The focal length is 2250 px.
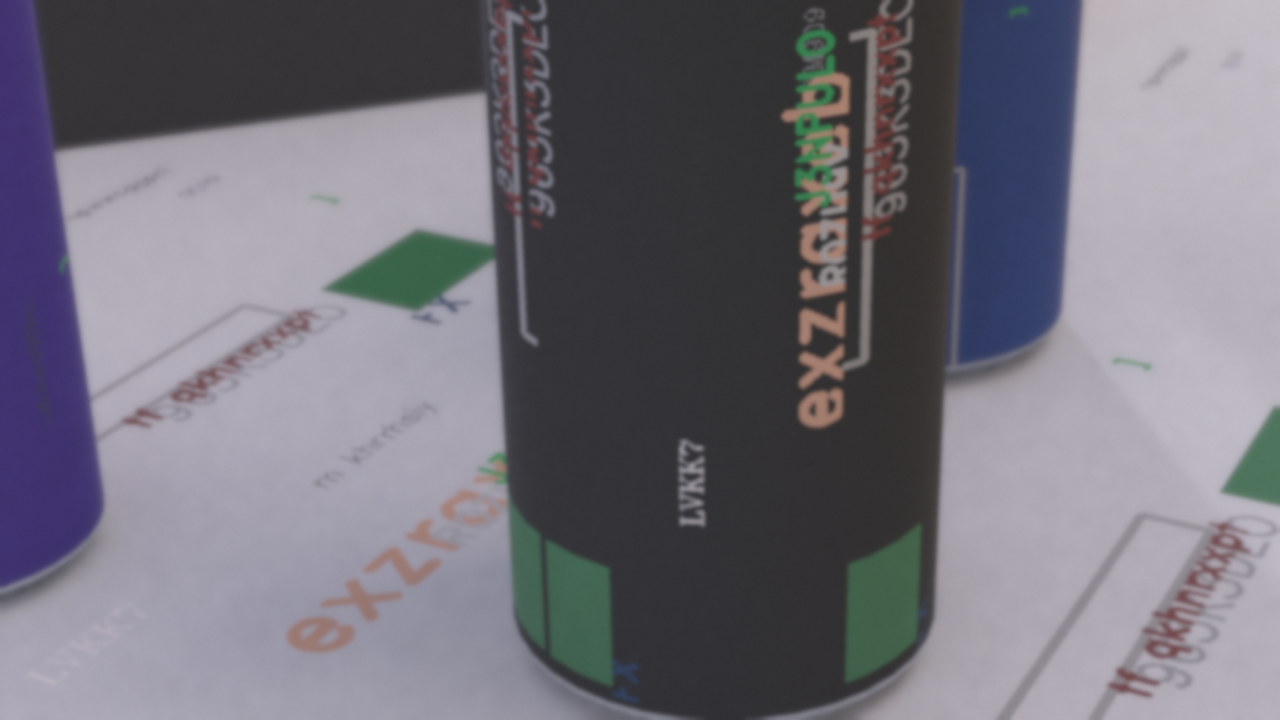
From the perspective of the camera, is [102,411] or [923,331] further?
[102,411]

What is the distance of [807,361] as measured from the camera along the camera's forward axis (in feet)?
0.984

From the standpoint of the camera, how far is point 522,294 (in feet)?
1.021

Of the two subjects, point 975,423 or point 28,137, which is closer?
point 28,137

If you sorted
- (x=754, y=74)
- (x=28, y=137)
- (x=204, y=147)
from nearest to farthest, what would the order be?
(x=754, y=74), (x=28, y=137), (x=204, y=147)

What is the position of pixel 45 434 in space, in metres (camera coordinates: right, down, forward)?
(-0.095, 0.012, 0.358)

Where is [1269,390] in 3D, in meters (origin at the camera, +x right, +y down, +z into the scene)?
(0.119, 0.006, 0.424)

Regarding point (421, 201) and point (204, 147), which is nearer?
point (421, 201)

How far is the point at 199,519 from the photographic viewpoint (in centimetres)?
38.8

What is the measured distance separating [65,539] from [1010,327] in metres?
0.178

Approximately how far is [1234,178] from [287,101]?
23.1 centimetres

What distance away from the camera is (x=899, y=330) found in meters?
0.307

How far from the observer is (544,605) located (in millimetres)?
332

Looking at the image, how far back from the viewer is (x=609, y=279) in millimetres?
297

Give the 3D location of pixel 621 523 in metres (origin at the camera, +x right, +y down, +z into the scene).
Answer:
(-0.003, 0.023, 0.314)

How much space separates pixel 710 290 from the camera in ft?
0.964

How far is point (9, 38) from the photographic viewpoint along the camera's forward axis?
1.097 feet

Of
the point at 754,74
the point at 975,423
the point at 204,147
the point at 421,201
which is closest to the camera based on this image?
the point at 754,74

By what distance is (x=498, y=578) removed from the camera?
1.211ft

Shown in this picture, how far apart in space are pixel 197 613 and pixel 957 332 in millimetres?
151

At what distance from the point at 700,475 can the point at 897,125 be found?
0.054 m
